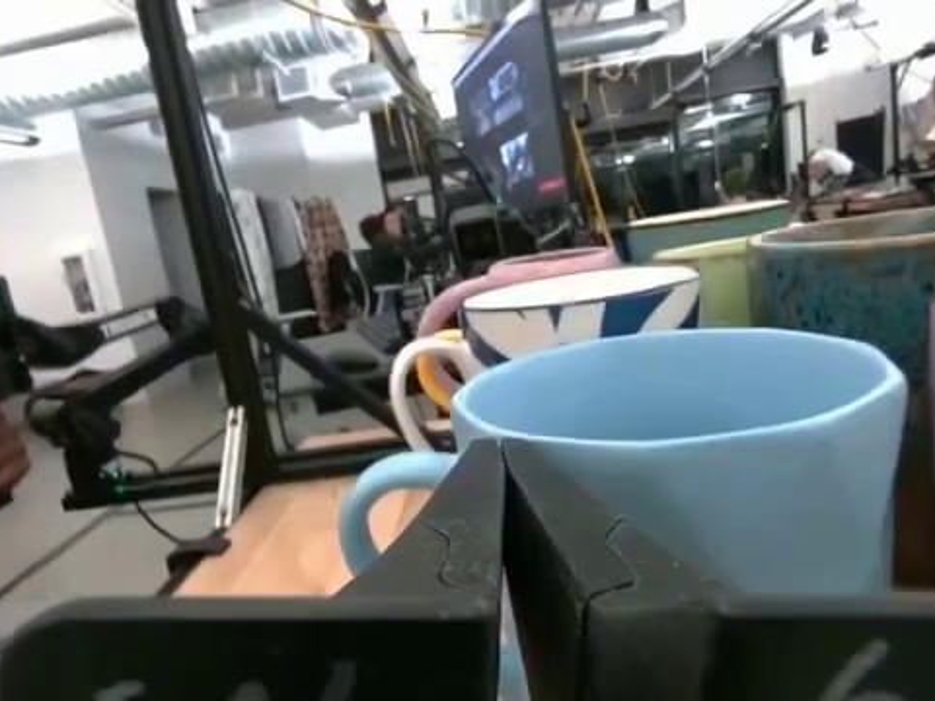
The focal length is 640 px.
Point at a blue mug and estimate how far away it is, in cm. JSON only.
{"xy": [708, 407], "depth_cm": 15.7}
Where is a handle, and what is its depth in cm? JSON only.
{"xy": [408, 470], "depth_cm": 13.7}
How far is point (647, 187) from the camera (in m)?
5.953
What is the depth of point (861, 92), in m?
5.186
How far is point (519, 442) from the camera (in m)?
0.104
